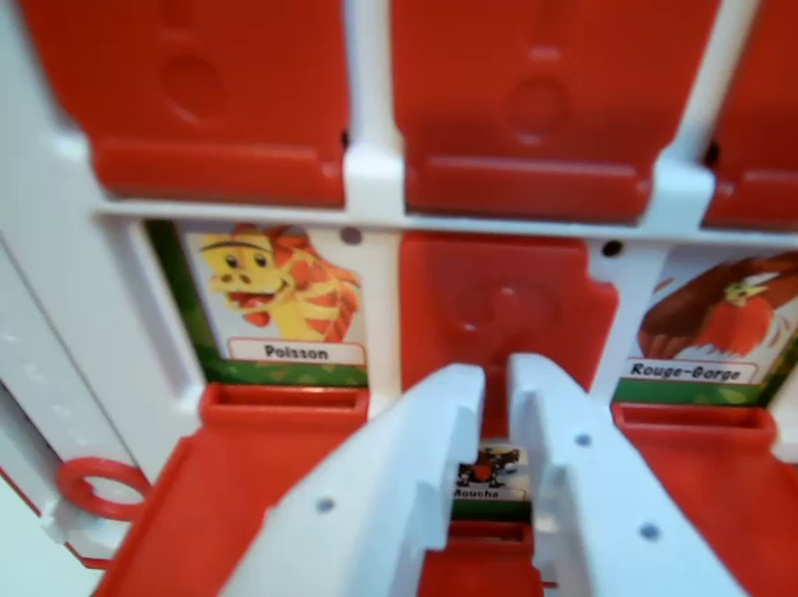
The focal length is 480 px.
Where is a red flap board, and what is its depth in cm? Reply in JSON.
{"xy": [201, 98], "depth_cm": 4.5}
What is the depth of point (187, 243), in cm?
6.4
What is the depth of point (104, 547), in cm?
10.2
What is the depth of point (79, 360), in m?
0.07
